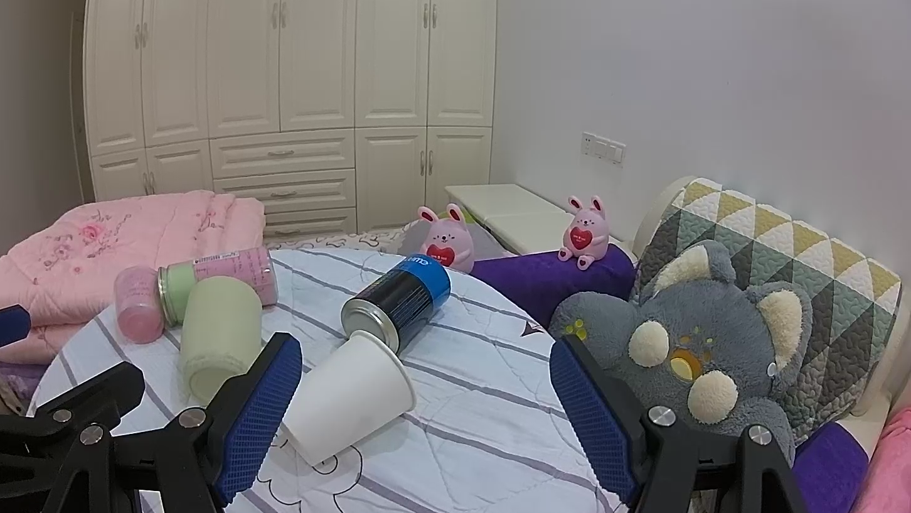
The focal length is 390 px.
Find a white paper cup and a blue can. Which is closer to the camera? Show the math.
White paper cup: pixel (362, 388), depth ≈ 23.6 cm
Blue can: pixel (393, 308), depth ≈ 33.1 cm
Compare the depths: 23.6 < 33.1
Closer: white paper cup
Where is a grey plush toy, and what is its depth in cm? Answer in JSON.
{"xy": [714, 351], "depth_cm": 50.9}
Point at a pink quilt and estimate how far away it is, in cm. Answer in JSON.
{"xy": [198, 223], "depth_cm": 113.2}
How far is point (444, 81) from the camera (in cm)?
199.1
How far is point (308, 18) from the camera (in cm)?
166.6
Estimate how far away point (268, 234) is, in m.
2.00
